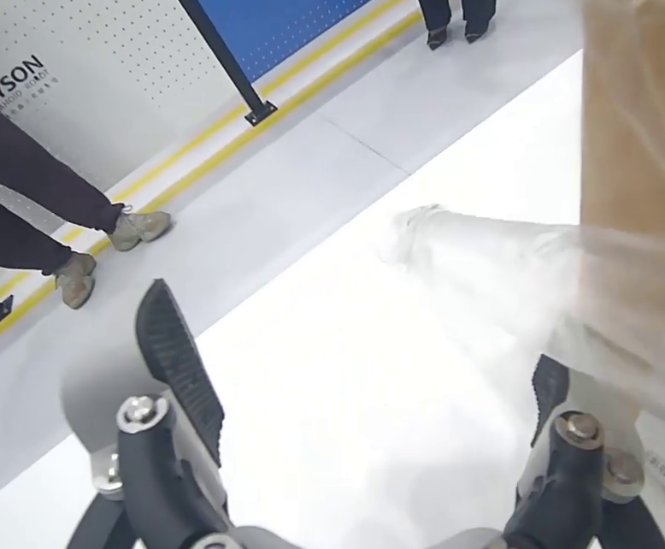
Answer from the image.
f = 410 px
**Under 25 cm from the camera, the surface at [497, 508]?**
Yes.

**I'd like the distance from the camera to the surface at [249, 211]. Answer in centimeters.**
Around 150.3 cm.

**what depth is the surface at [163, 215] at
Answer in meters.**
Around 1.664 m.

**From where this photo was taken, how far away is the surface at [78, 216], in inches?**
Around 59.3 in.

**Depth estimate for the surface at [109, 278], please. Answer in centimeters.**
Around 168.8 cm.

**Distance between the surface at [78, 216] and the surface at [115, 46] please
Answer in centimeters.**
Around 65.8 cm.

